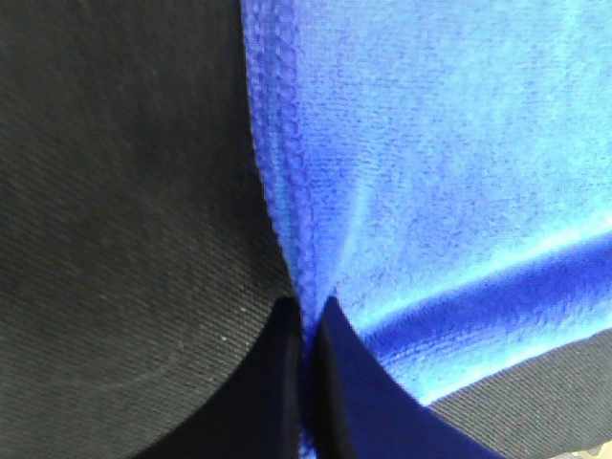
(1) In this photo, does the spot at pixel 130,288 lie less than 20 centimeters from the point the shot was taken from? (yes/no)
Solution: Yes
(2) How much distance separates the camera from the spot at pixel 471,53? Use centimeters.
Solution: 12.9 centimeters
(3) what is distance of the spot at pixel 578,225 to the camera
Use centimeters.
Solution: 16.6 centimeters
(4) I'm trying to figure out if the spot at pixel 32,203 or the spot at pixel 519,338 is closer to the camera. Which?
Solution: The spot at pixel 32,203
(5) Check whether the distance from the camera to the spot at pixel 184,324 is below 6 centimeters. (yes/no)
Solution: No
